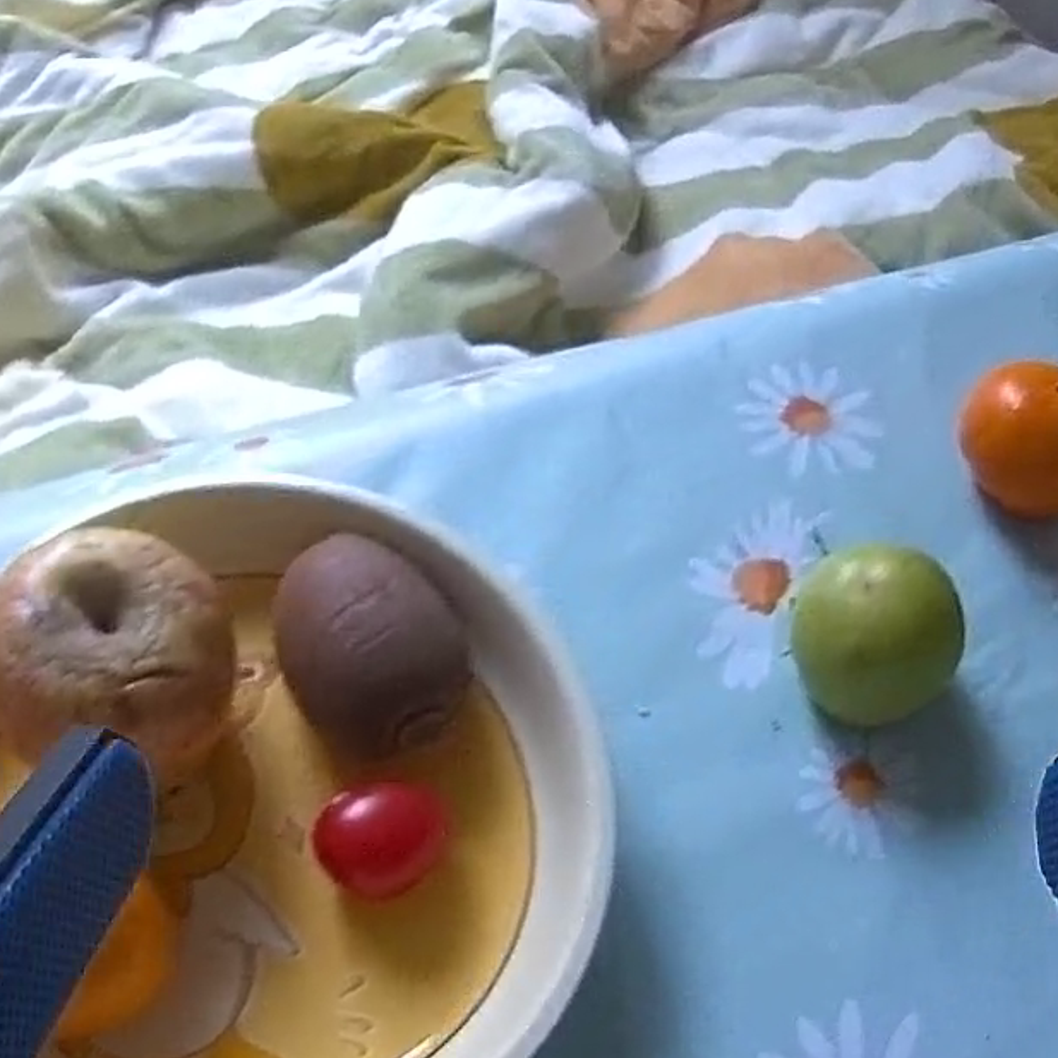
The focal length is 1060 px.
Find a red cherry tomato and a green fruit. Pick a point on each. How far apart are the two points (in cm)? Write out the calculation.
Red cherry tomato: pixel (383, 830), depth ≈ 24.2 cm
Green fruit: pixel (878, 630), depth ≈ 27.8 cm
Difference across the image ≈ 13.6 cm
Depth difference = 27.8 - 24.2 = 3.6 cm
Total distance = √(difference across the image² + depth difference²) = √(13.6² + 3.6²) = 14.1 cm
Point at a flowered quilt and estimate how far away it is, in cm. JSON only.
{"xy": [107, 180], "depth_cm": 66.1}
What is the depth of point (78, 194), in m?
0.650
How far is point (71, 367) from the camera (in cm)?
60.4
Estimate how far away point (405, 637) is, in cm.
26.6
